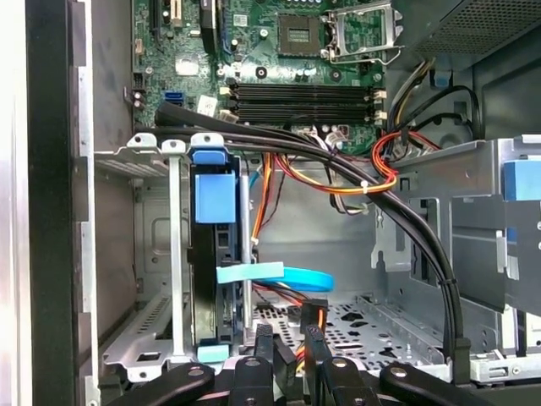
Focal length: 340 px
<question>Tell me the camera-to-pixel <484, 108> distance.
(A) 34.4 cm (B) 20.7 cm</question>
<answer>A</answer>
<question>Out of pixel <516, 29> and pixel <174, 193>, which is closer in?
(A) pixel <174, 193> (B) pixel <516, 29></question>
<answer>A</answer>
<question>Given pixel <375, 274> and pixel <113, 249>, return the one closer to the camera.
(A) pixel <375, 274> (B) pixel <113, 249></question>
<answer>B</answer>
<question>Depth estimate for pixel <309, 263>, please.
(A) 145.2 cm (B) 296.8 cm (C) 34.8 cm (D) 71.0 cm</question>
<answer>C</answer>
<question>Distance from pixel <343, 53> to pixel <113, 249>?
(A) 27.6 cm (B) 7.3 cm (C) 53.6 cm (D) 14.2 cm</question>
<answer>A</answer>
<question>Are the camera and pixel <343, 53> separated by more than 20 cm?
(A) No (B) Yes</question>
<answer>B</answer>
